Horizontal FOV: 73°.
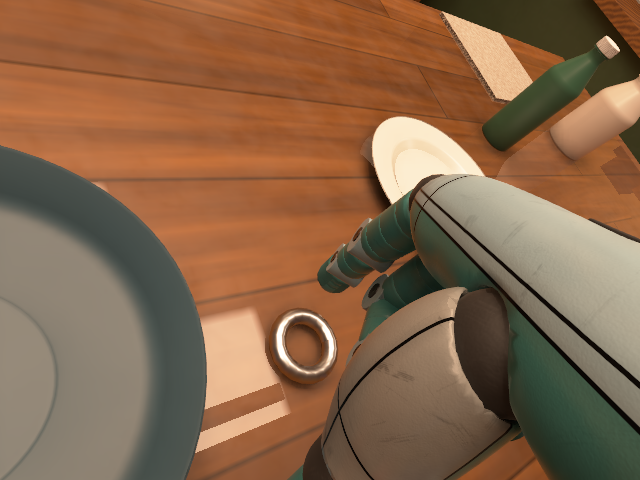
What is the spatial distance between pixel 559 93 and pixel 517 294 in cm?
79.9

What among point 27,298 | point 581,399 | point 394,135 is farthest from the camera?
point 394,135

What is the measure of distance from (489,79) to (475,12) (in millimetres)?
2008

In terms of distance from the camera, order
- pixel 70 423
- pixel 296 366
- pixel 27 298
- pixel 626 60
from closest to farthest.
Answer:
1. pixel 70 423
2. pixel 27 298
3. pixel 296 366
4. pixel 626 60

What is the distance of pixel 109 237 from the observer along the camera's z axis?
0.33 metres

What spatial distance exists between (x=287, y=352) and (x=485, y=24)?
9.176 feet

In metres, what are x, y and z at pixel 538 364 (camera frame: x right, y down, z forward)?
(0.035, 0.020, 0.069)

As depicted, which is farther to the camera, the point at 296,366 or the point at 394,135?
the point at 394,135

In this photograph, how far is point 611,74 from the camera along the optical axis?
6.929 feet

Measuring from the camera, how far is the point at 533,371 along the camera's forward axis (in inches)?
2.76

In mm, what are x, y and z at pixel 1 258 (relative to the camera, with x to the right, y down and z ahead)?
(-222, 13, 301)

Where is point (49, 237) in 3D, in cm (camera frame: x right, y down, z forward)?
(-19.9, -0.2, 31.9)

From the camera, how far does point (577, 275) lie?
0.07 metres

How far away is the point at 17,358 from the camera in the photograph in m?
0.28

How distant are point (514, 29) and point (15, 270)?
2801 millimetres

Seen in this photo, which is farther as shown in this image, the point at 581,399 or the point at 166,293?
the point at 166,293

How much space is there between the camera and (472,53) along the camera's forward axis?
1011 millimetres

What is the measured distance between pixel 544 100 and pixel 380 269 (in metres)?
0.71

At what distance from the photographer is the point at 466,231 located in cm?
10.3

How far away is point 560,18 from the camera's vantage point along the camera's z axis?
7.428 ft

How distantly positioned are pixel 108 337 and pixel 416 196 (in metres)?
0.27

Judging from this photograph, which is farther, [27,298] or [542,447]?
[27,298]

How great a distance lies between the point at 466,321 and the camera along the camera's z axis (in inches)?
3.36
